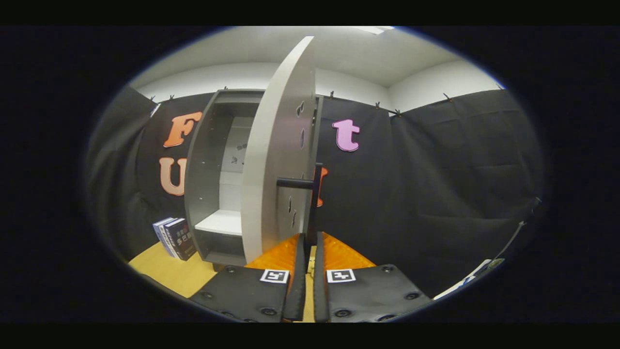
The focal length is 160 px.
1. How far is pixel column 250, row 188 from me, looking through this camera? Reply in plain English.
It's roughly 100 millimetres from the lens.
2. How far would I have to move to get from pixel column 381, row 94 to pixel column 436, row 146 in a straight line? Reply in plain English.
I'd say 1923 millimetres.
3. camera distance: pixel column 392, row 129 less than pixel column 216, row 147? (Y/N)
N
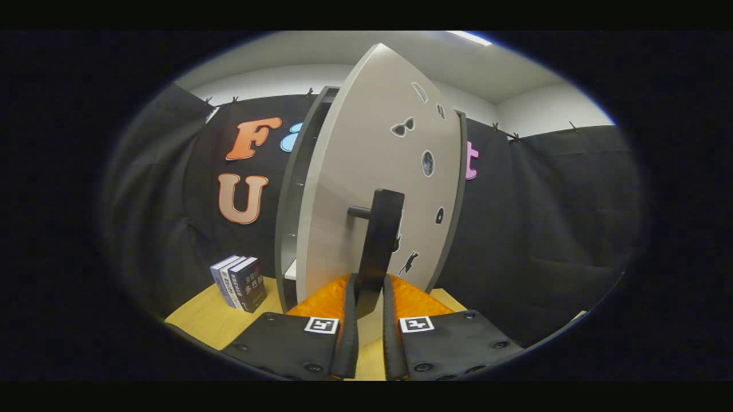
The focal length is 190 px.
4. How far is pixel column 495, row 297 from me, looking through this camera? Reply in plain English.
It's roughly 881 millimetres from the lens.
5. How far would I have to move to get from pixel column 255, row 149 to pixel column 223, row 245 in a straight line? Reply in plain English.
I'd say 631 millimetres.
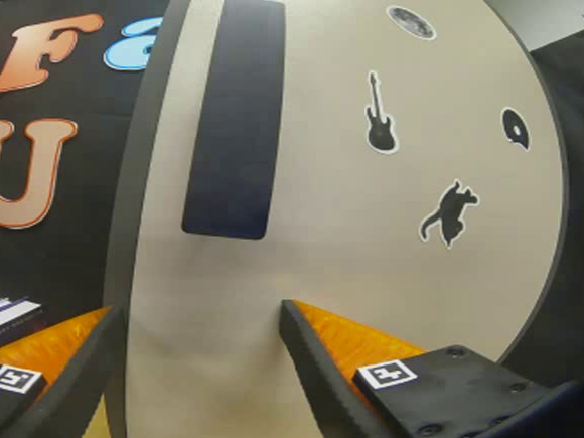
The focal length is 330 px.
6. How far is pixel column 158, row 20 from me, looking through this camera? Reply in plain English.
It's roughly 642 millimetres from the lens.
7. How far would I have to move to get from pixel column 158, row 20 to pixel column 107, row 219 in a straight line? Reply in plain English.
I'd say 592 millimetres.
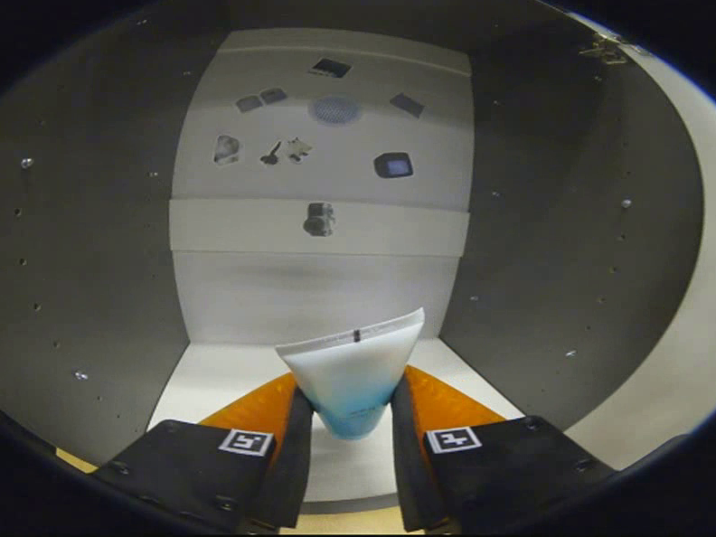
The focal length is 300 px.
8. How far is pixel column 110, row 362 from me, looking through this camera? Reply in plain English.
It's roughly 166 millimetres from the lens.
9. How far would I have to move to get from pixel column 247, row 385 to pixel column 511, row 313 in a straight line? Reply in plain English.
I'd say 295 millimetres.
